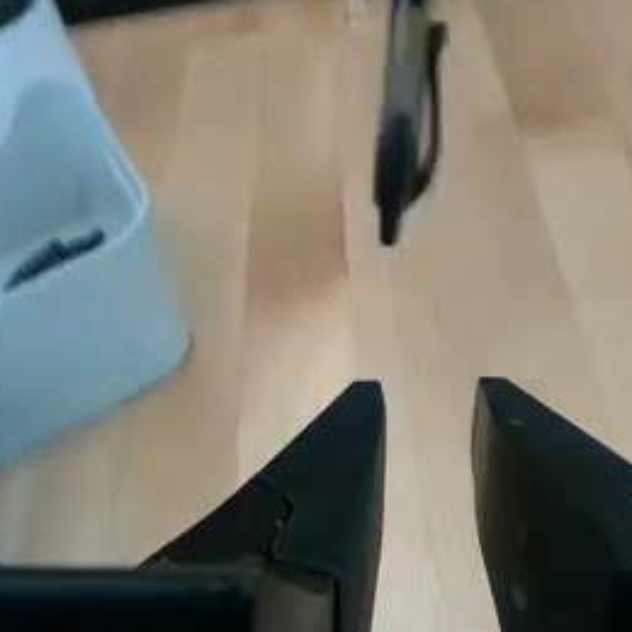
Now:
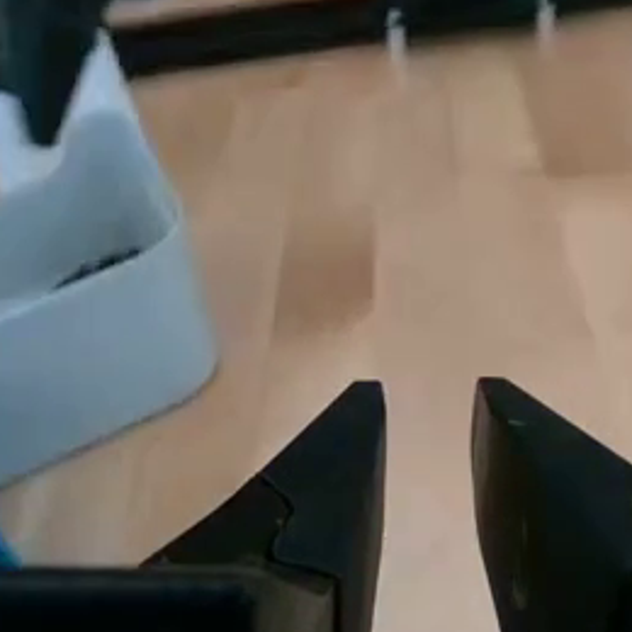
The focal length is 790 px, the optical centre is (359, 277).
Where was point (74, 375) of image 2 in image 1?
[45, 370]
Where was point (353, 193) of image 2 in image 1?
[319, 151]
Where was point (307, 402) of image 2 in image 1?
[287, 380]
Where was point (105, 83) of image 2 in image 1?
[48, 40]
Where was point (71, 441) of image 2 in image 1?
[46, 434]
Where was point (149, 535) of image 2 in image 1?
[135, 531]
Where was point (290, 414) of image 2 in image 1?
[271, 394]
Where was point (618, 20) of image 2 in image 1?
out of view
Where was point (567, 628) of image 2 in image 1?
on the gripper
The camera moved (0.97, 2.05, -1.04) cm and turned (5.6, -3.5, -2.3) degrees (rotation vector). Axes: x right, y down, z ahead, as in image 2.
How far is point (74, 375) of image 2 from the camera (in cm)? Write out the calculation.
Match in image 1: (45, 370)
Lens distortion: small
Without the rotation = (45, 370) rotated by (-5.6, 3.5, 2.3) degrees = (90, 435)
Disparity in y = 435 - 375 = 60 px
Pixels from centre = 435 - 277 = 158 px
Depth = (focal length · move down - pixels from centre · move ahead) / disparity = (790 · 2.05 - 158 · (-1.04)) / 60 = (1619.5 - (-164.32)) / 60 = 1783.82 / 60 = 29.7 cm
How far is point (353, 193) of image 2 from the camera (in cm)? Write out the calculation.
Match in image 1: (319, 151)
Lens distortion: small
Without the rotation = (319, 151) rotated by (-5.6, 3.5, 2.3) degrees = (371, 229)
Disparity in y = 229 - 193 = 36 px
Pixels from centre = 229 - 277 = -48 px
Depth = (focal length · move down - pixels from centre · move ahead) / disparity = (790 · 2.05 - (-48) · (-1.04)) / 36 = (1619.5 - 49.92) / 36 = 1569.58 / 36 = 43.6 cm
